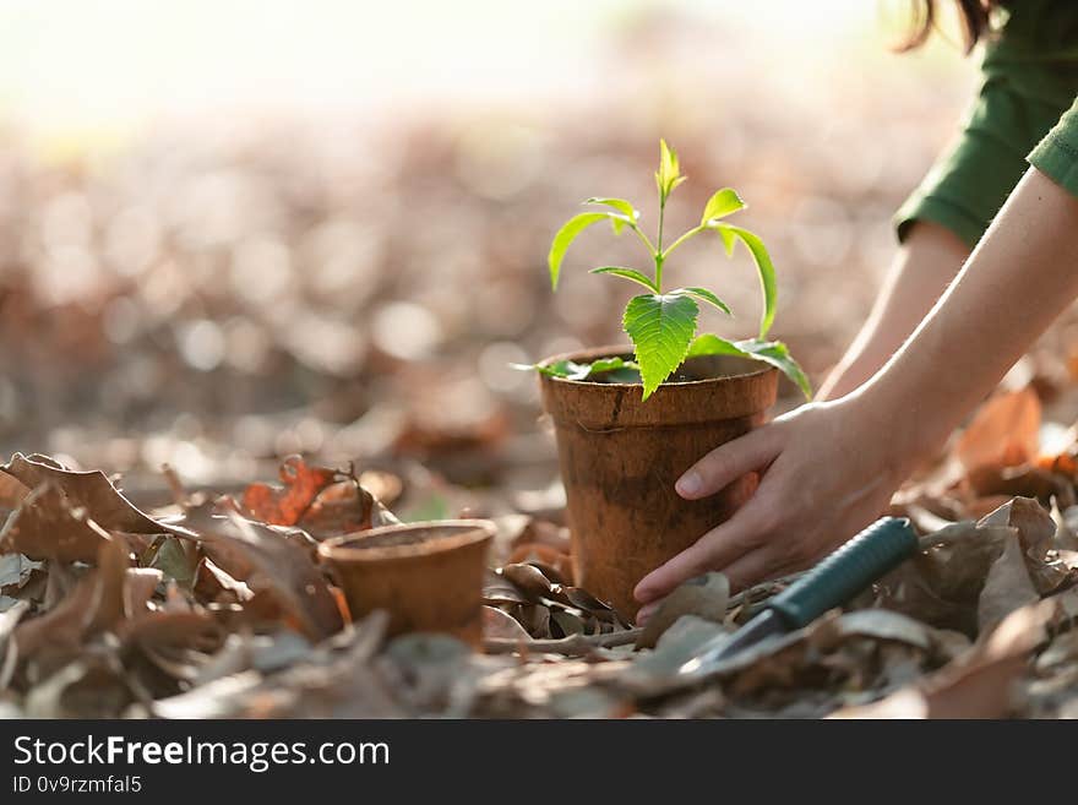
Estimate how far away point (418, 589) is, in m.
2.55
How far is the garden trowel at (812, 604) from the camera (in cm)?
258.2
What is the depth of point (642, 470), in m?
2.70
